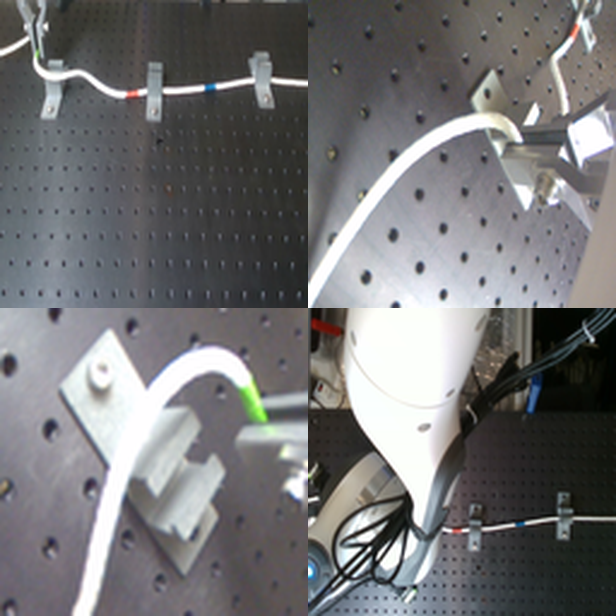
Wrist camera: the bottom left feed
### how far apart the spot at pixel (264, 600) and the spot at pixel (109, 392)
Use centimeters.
Approximately 13.8 cm.

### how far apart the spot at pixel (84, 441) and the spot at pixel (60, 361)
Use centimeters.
Approximately 2.6 cm.

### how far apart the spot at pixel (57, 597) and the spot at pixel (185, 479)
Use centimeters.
Approximately 6.7 cm.

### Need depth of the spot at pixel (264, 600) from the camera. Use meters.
Approximately 0.212 m.

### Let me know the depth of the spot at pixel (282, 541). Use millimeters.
Approximately 219 mm.

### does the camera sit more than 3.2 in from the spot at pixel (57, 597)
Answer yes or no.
Yes.

